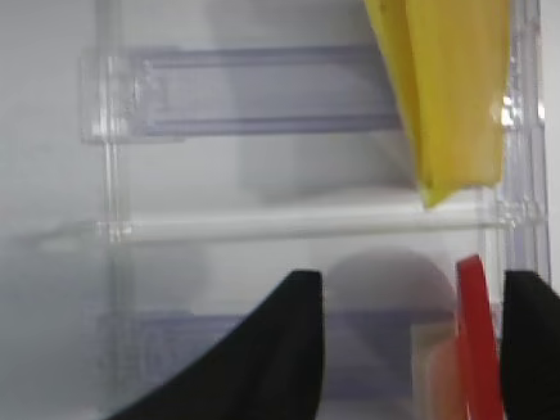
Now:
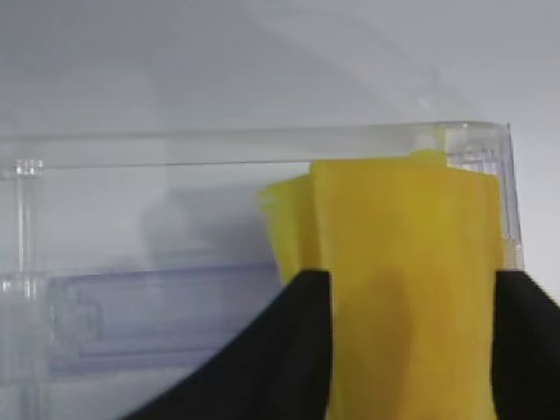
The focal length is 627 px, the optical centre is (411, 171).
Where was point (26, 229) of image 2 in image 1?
[104, 11]
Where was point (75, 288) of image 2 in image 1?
[149, 64]
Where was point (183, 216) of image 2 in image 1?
[244, 6]
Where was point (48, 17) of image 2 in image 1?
out of view
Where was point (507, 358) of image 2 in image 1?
on the gripper
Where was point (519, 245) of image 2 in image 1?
[539, 40]
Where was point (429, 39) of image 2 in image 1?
out of view
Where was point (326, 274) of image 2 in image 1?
on the gripper
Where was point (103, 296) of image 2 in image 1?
[174, 72]
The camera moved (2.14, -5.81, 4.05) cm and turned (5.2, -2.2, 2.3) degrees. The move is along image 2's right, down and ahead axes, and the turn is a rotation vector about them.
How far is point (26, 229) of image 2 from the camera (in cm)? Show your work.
Same point in image 1: (104, 11)
Lens distortion: small
With the camera's turn undone = (104, 11) rotated by (-5.2, 2.2, -2.3) degrees = (134, 84)
Disparity in y = 84 - 229 = -145 px
Pixels from centre = 84 - 171 = -87 px
Depth = (focal length * move down - pixels from centre * move ahead) / disparity = (627 * (-5.81) - (-87) * 4.05) / (-145) = (-3642.87 - (-352.35)) / (-145) = -3290.52 / (-145) = 22.7 cm
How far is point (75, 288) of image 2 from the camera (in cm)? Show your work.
Same point in image 1: (149, 64)
Lens distortion: small
With the camera's turn undone = (149, 64) rotated by (-5.2, 2.2, -2.3) degrees = (177, 133)
Disparity in y = 133 - 288 = -155 px
Pixels from centre = 133 - 171 = -38 px
Depth = (focal length * move down - pixels from centre * move ahead) / disparity = (627 * (-5.81) - (-38) * 4.05) / (-155) = (-3642.87 - (-153.9)) / (-155) = -3488.97 / (-155) = 22.5 cm
